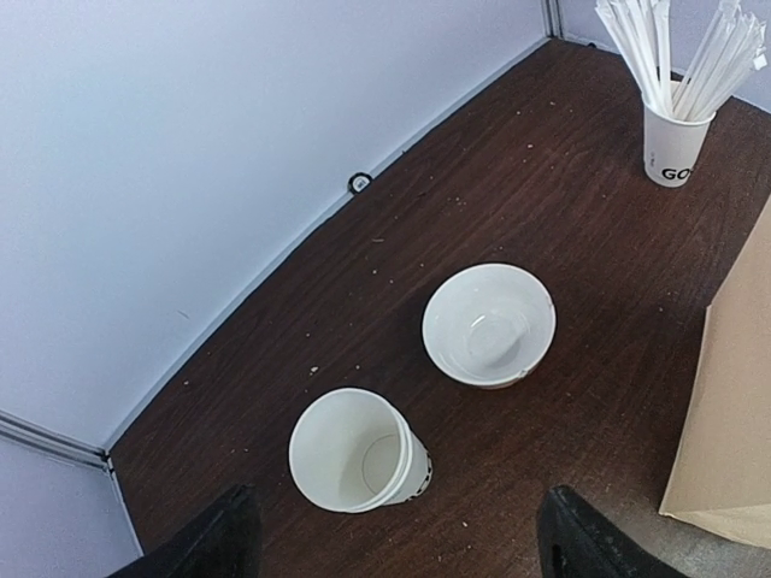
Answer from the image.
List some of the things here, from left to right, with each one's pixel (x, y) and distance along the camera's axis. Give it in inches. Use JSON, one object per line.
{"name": "white paper cup", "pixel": [351, 450], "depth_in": 13.2}
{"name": "white bowl", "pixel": [488, 325], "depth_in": 15.4}
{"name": "white paper cup", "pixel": [671, 147], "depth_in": 14.3}

